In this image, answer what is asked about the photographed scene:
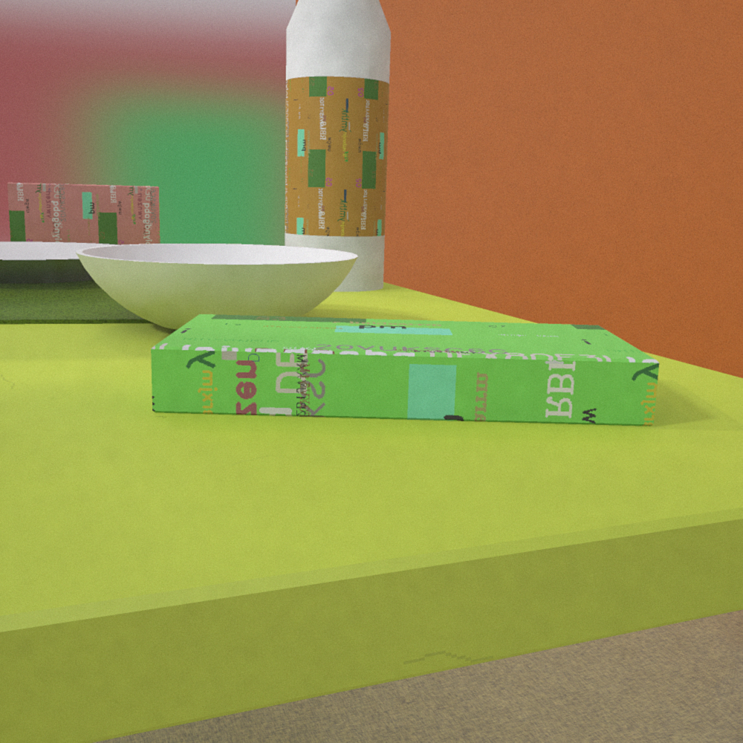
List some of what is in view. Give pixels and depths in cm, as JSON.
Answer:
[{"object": "box", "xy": [403, 371], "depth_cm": 28.0}]

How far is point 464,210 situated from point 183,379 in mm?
4235

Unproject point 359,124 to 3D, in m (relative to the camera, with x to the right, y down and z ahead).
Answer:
(-0.008, -0.175, 0.615)

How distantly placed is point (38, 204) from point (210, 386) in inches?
22.84

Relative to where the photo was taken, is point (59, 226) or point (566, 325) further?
point (59, 226)

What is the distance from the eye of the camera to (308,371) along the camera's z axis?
28.0cm

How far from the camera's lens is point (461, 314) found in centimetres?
53.3

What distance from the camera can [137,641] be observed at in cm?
15.7

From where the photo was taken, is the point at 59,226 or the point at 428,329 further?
the point at 59,226

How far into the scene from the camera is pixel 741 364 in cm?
321.8

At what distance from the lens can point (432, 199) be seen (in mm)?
4597

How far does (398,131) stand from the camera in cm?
478.3

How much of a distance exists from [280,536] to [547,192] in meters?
3.920

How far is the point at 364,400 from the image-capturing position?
0.282m

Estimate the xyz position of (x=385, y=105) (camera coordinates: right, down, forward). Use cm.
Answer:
(1.0, -19.3, 63.1)

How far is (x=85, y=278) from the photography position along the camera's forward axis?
636 millimetres

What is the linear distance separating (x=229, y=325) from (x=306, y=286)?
9.4 centimetres

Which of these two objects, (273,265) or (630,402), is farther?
(273,265)
